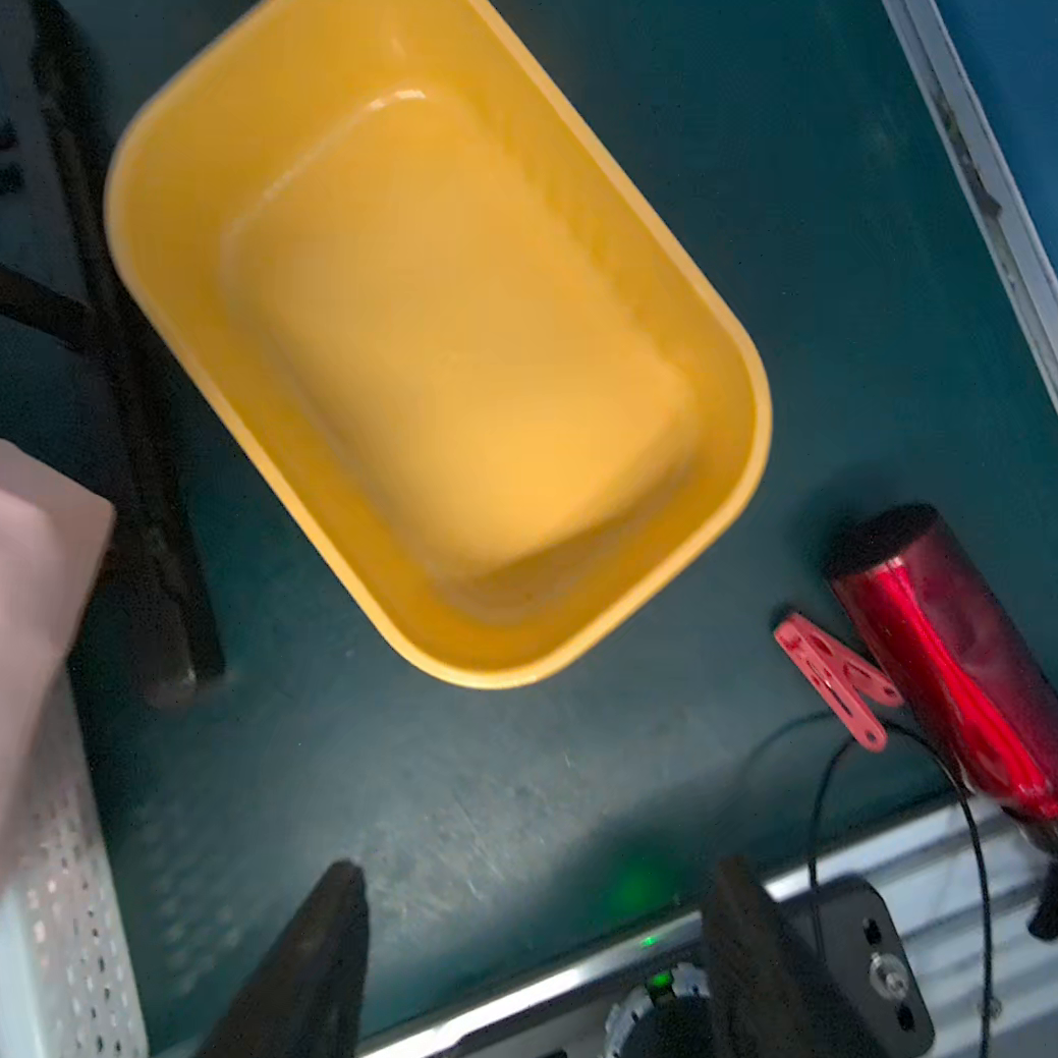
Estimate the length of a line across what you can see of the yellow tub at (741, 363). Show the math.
True span: about 25.7 cm
Edges: (220, 37), (652, 598)
Span in the image = sqrt((652 - 220)^2 + (598 - 37)^2) = 708 px
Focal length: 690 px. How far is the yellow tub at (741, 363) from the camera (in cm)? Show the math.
Distance from the camera = focal length * true span / span in the image = 690 * 25.7 / 708 = 25.0 cm
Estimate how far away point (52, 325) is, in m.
0.270
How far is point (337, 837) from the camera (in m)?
0.309
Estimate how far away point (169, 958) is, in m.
0.308
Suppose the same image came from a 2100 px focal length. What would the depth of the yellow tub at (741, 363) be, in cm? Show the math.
Distance from the camera = focal length * true span / span in the image = 2100 * 25.7 / 708 = 76.2 cm
